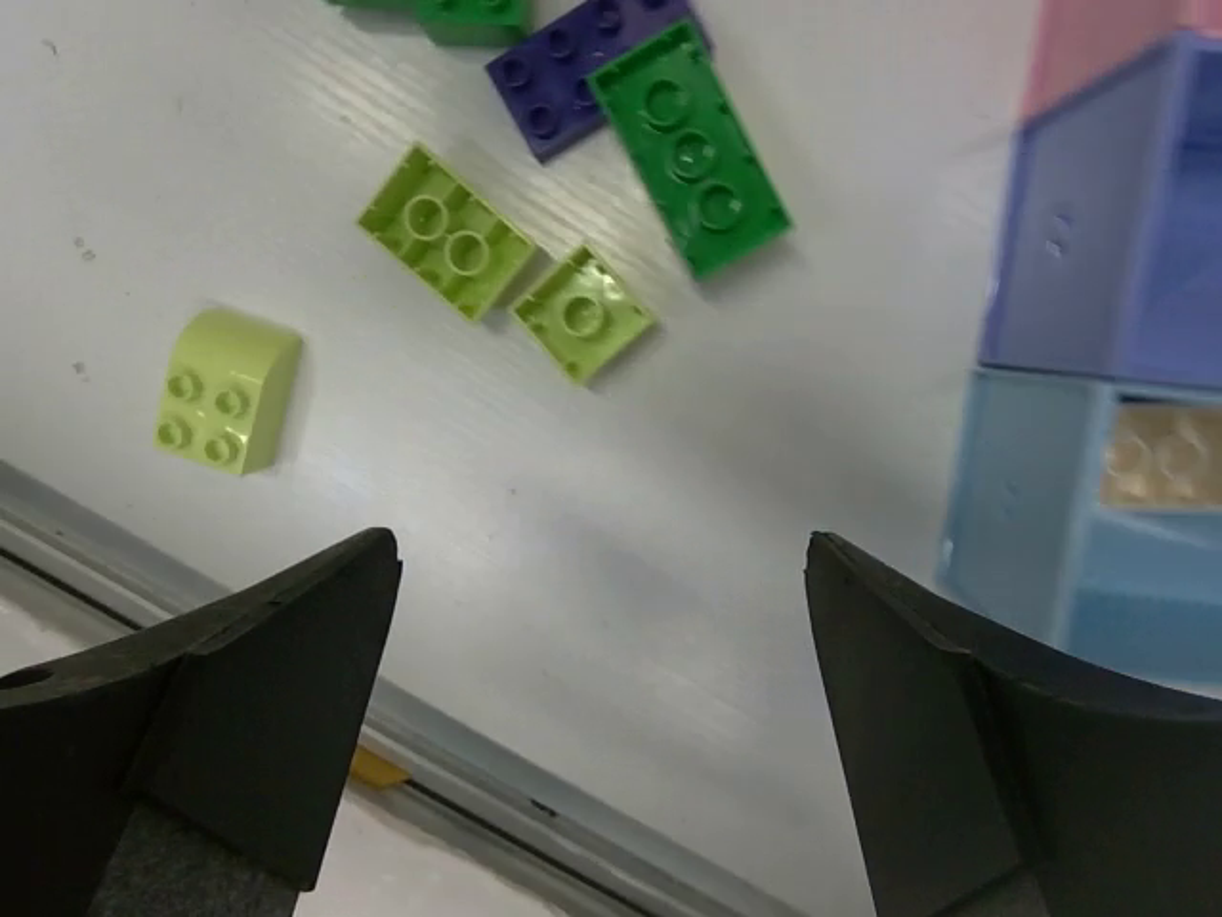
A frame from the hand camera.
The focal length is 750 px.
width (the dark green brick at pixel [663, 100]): 3.1 cm.
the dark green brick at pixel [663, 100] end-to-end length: 6.3 cm.
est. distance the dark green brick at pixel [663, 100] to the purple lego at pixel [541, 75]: 4.2 cm.
